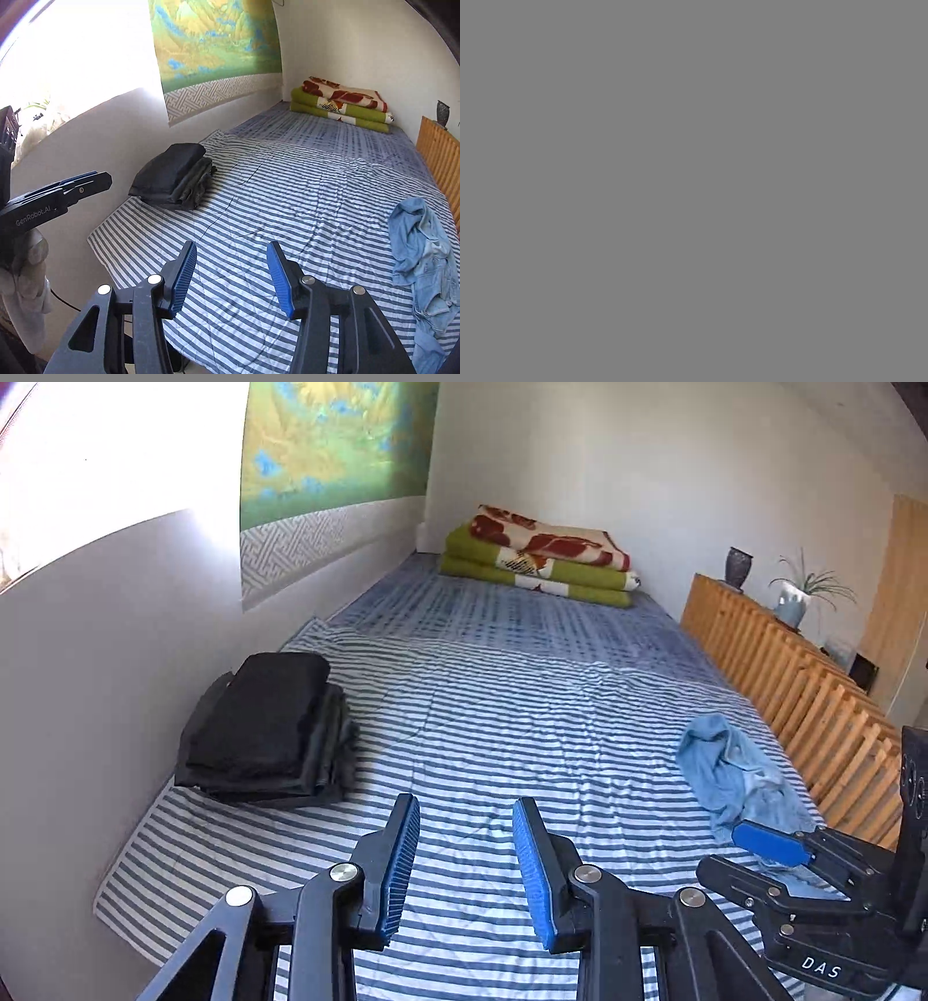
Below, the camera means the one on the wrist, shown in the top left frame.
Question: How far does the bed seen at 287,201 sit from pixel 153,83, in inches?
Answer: About 26.0 in

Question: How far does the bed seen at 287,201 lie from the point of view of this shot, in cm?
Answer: About 50.1 cm

